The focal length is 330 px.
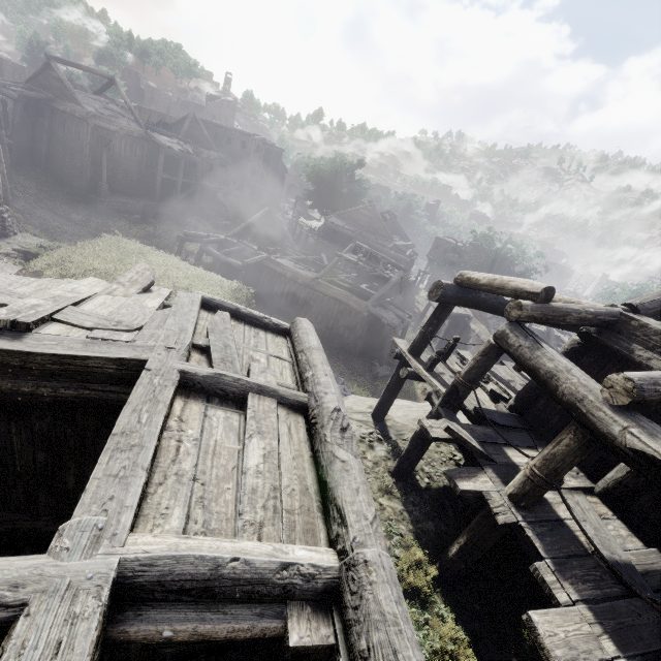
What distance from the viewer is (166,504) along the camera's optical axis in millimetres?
2760

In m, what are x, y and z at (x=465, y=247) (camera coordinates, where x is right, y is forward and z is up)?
(17.77, 43.56, 10.96)

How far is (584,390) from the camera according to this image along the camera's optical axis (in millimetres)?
4699

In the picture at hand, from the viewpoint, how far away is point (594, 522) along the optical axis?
5367mm

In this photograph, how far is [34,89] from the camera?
2781 cm

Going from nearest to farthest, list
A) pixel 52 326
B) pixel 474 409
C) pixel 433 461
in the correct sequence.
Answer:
pixel 52 326 → pixel 474 409 → pixel 433 461

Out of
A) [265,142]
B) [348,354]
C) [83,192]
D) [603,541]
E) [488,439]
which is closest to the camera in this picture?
[603,541]

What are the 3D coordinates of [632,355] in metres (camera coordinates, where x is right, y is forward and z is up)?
(5.53, 6.05, -0.46)

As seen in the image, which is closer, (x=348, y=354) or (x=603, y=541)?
(x=603, y=541)

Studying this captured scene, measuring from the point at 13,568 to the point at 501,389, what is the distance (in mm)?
9546

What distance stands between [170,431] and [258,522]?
4.22ft

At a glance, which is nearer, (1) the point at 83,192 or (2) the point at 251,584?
(2) the point at 251,584

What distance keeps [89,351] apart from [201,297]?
7.45ft

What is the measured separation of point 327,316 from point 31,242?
667 inches

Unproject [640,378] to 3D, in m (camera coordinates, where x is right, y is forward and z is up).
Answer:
(3.94, 4.20, -0.61)

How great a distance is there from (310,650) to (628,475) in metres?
6.17

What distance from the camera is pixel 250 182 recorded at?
144 feet

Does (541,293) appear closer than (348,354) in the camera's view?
Yes

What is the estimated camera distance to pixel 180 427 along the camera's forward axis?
3.52 m

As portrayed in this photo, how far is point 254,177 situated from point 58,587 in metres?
48.2

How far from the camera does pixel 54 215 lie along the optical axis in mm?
23984

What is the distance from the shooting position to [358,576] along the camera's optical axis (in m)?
2.69

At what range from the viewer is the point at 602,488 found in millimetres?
6020
